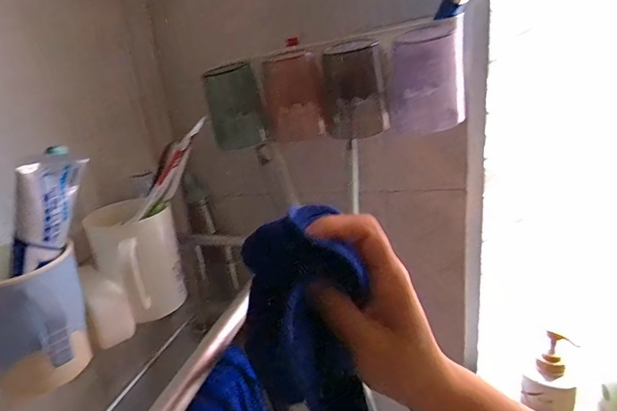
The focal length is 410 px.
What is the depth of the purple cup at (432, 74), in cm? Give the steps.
Edges: (433, 20), (435, 133)
True size ≈ 10.7 cm
Size in pixels = √((435 - 433)² + (133 - 20)²) = 113 px
Depth = focal length × true size / size in pixels = 410 × 10.7 / 113 = 38.8 cm
